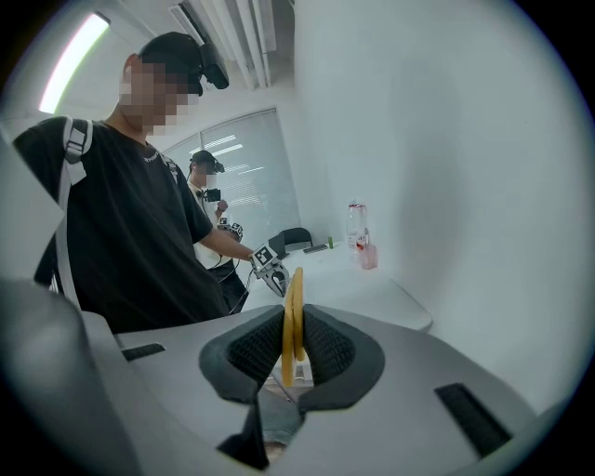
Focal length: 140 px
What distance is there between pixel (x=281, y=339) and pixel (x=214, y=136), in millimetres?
2233 mm

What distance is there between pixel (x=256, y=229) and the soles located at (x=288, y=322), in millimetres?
1780 mm

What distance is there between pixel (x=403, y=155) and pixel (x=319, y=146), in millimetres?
910 mm

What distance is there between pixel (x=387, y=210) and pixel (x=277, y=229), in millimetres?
1465 mm

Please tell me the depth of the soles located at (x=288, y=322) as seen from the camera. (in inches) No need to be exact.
4 in

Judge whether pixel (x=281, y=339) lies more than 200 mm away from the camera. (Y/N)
N

